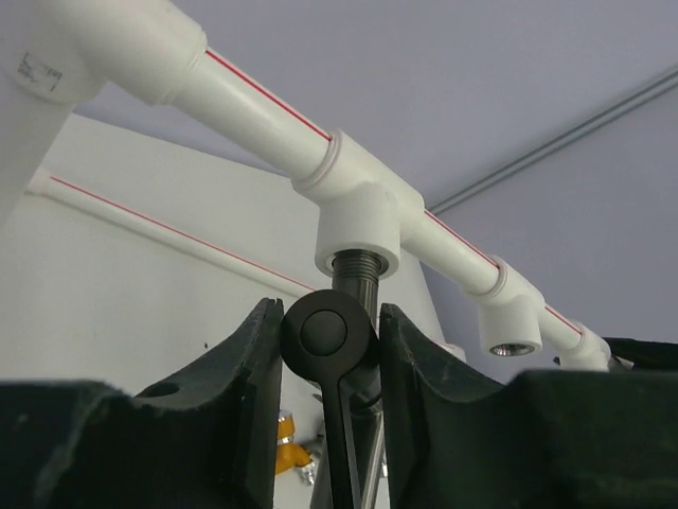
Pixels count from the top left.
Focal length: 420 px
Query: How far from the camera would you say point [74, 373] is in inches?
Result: 16.4 in.
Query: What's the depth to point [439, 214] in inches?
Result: 43.4 in, roughly.
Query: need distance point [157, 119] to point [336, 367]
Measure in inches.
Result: Approximately 22.8 in.
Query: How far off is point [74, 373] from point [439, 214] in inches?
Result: Looks like 35.4 in.
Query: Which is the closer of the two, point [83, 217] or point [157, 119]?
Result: Should be point [83, 217].
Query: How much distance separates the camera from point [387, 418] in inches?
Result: About 4.5 in.
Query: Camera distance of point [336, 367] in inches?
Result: That's 4.9 in.
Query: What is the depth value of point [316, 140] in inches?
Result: Estimated at 6.9 in.
